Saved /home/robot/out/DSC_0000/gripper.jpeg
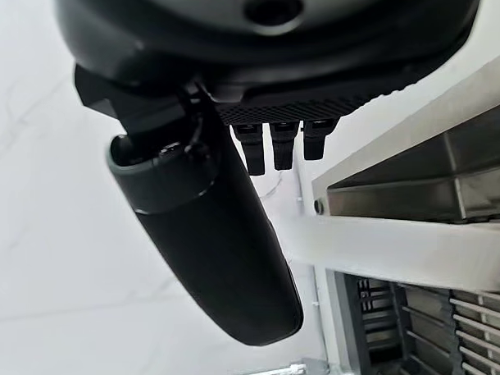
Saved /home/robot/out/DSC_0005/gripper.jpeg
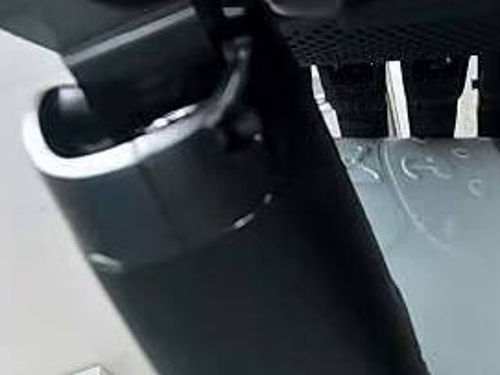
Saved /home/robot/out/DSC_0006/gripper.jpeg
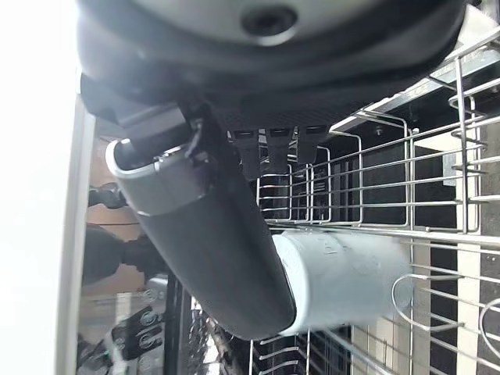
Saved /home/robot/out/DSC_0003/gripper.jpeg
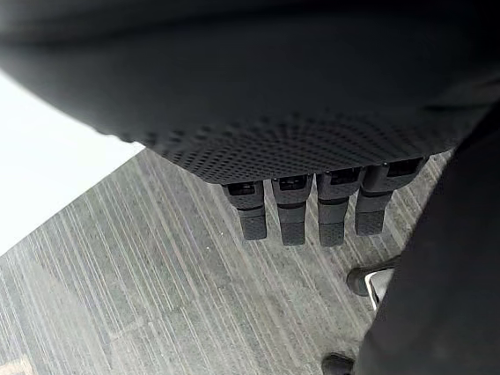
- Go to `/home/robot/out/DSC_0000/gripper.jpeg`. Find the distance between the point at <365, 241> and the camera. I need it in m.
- 0.145 meters
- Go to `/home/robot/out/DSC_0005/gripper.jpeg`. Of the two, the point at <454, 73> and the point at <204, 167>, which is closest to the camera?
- the point at <204, 167>
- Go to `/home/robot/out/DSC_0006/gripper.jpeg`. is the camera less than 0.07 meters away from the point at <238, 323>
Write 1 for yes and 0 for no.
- 0
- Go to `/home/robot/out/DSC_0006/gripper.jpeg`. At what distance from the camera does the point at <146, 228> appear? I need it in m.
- 0.068 meters
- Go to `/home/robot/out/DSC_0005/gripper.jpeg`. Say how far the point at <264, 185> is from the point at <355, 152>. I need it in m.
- 0.048 meters
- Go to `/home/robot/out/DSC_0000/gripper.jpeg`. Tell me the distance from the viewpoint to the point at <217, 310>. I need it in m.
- 0.076 meters
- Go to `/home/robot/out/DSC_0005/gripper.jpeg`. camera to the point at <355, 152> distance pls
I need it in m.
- 0.110 meters
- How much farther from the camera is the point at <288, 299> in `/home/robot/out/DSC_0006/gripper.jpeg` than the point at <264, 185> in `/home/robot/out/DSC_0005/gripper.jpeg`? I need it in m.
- 0.035 meters
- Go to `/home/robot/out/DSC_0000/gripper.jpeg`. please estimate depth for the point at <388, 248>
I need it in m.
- 0.141 meters
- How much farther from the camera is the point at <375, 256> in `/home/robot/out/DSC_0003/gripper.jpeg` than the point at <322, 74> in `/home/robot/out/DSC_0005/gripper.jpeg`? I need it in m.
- 0.474 meters
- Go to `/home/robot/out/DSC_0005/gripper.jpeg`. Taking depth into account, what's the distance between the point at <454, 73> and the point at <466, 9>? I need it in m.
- 0.050 meters
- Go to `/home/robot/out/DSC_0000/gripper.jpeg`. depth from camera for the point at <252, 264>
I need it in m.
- 0.070 meters
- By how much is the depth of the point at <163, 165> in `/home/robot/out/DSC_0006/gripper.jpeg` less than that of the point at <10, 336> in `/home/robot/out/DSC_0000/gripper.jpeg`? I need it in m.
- 0.392 meters
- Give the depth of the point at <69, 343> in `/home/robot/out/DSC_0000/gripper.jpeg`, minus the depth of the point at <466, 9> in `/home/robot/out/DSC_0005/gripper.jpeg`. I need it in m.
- 0.396 meters
